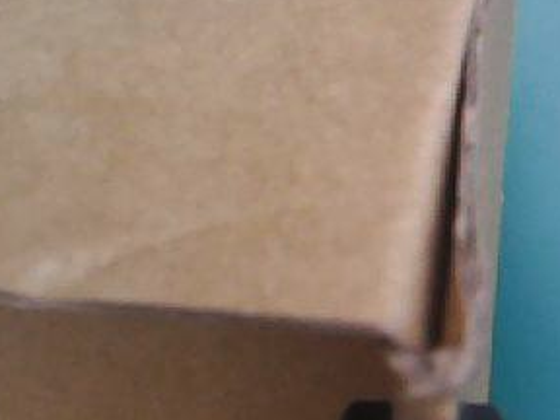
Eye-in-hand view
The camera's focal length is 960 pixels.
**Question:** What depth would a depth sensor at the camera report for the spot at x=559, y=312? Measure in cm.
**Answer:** 23.0

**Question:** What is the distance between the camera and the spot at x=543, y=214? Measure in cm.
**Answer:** 23.1

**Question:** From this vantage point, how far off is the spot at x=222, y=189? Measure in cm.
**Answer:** 9.3

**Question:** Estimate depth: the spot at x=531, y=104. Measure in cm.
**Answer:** 23.2

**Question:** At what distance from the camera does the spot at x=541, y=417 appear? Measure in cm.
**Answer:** 23.0

